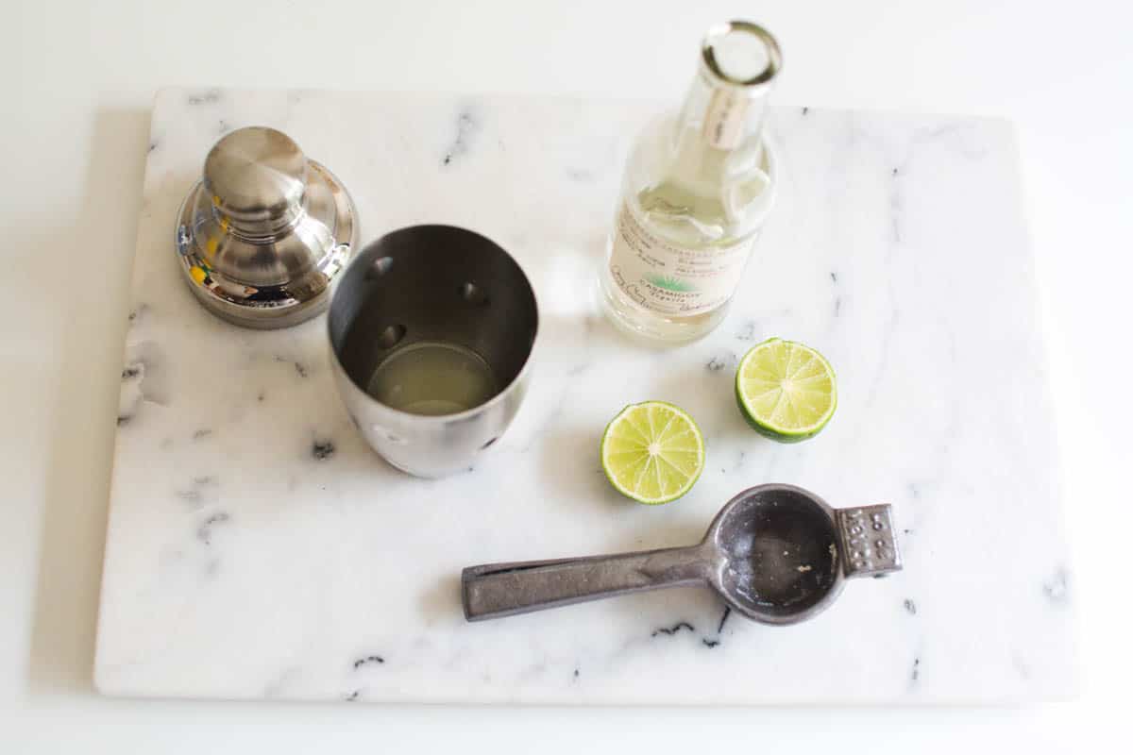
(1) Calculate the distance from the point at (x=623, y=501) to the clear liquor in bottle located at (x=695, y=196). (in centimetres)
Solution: Roughly 15.1 cm.
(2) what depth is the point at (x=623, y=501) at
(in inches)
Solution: Roughly 30.1 in.
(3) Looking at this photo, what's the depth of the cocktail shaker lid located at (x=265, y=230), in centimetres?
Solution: Roughly 73.9 cm.
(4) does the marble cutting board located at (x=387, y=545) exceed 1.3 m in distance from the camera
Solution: No.
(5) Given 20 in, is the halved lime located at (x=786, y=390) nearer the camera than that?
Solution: No.
